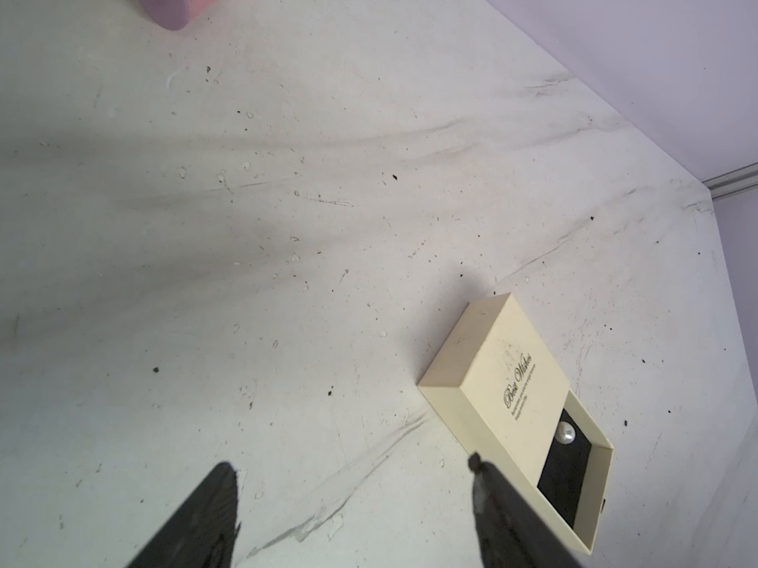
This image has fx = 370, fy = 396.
Within 40 mm, is the end effector aimed at the box seen at (x=496, y=387)? (Y/N) N.
please estimate depth for the box seen at (x=496, y=387)
In mm, please. Number only. 216
